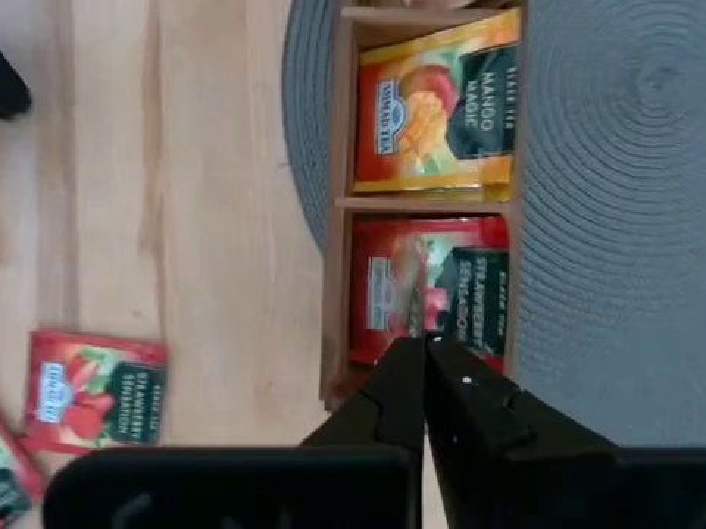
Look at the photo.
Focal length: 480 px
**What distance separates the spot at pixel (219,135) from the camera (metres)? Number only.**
0.249

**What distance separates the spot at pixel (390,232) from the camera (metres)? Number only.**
0.197

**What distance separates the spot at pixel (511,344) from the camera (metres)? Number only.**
0.181

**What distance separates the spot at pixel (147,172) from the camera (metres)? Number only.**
0.253

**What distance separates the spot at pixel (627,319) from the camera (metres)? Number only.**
0.227

